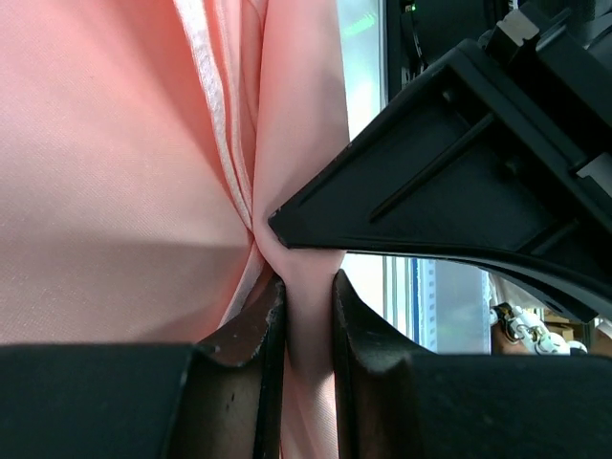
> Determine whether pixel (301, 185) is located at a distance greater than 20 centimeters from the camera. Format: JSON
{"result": false}
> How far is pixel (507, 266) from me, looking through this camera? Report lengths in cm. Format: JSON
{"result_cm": 11.5}
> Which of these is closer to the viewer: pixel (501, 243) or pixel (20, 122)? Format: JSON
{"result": "pixel (20, 122)"}
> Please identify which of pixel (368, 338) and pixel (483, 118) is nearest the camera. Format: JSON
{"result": "pixel (368, 338)"}
